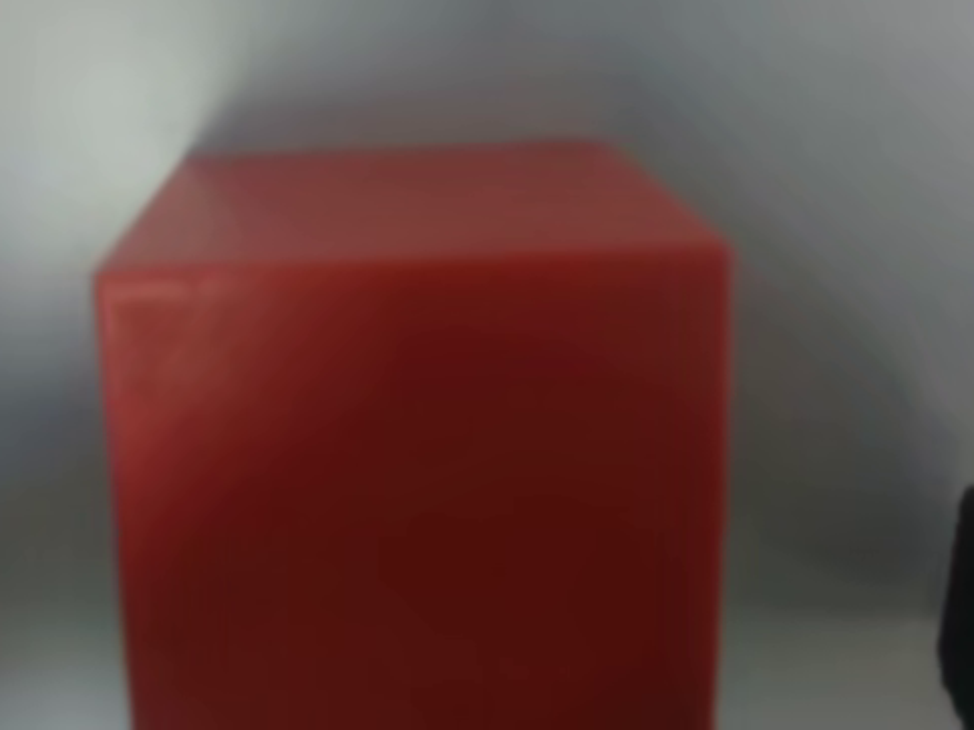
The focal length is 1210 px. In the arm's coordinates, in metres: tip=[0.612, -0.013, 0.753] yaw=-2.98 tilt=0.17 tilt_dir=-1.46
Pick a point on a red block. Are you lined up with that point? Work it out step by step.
Red block: pixel (413, 441)
Spot straight below the gripper: (427, 566)
Error right in the picture ≈ -0.002 m
Error up in the picture ≈ 0.024 m
Picture right, in the arm's axes = (cos(yaw), sin(yaw)) = (cos(-2.98), sin(-2.98)) = (-0.987, -0.161)
Picture up, in the arm's axes = (-sin(yaw), cos(yaw)) = (0.161, -0.987)
Move = error right × picture right + error up × picture up = -0.002 × (-0.987, -0.161) + 0.024 × (0.161, -0.987) = (0.006, -0.023) m
Target = tip + move = (0.612, -0.013) + (0.006, -0.023) = (0.618, -0.036) m
Length of the move = √(0.006² + (-0.023)²) = 0.024 m
Lined up (within 0.02 m)? 0.024 ≥ 0.02, so no
